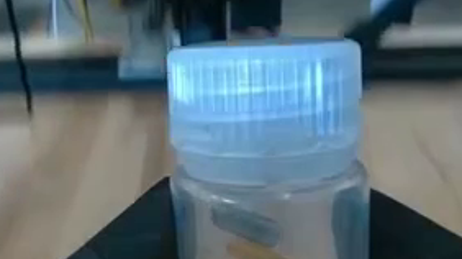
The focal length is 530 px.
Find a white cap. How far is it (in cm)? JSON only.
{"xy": [266, 113], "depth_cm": 7.6}
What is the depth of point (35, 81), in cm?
53.3
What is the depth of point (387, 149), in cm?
42.5
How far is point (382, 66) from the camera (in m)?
0.54
